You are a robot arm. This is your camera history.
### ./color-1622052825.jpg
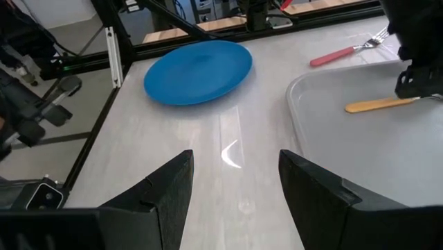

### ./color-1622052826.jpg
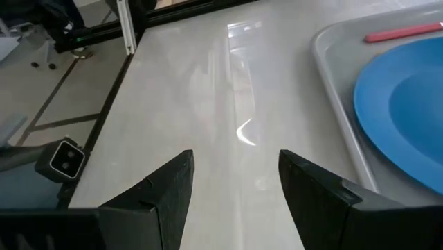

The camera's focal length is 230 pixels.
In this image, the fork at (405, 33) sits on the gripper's right.
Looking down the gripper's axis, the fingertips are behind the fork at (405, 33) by 27.3 cm.
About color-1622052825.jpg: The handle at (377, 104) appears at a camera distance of 35.4 cm.
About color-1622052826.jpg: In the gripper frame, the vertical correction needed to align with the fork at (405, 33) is 6.8 cm up.
